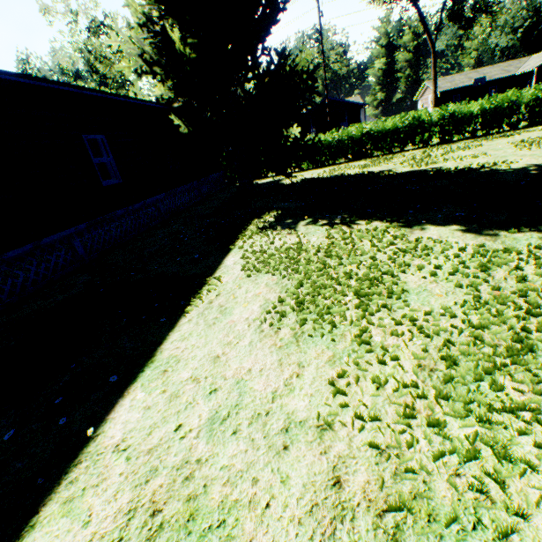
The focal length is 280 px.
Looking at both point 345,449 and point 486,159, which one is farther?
point 486,159

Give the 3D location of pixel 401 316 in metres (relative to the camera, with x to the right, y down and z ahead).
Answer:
(1.52, 0.54, 3.32)

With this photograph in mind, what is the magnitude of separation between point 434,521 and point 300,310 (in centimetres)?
244

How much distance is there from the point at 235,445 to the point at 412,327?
7.22 ft

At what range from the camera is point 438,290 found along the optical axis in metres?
3.71

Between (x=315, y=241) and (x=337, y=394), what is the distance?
13.3 ft

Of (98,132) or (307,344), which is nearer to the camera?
(307,344)

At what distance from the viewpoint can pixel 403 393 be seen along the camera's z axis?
238 cm

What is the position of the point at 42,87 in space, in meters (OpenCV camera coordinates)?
(-5.35, -4.29, 6.52)

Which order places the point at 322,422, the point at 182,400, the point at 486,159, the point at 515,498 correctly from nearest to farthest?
the point at 515,498 < the point at 322,422 < the point at 182,400 < the point at 486,159

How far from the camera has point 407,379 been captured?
2.55m

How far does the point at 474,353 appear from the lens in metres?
2.61

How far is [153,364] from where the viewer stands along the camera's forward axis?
344 centimetres

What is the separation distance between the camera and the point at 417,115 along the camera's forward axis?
1876 cm

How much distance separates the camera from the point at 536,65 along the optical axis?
38.2 metres

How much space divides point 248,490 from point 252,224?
7397mm

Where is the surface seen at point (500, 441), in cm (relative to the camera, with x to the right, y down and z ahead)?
(153, 114, 191)

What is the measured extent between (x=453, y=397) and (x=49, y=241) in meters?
9.23

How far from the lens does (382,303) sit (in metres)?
3.57

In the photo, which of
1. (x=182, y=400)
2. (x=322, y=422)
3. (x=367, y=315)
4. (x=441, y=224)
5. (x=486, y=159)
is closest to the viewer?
(x=322, y=422)

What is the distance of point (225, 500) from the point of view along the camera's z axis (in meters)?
1.93

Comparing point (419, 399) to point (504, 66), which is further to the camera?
point (504, 66)

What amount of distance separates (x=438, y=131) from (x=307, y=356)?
21.8m
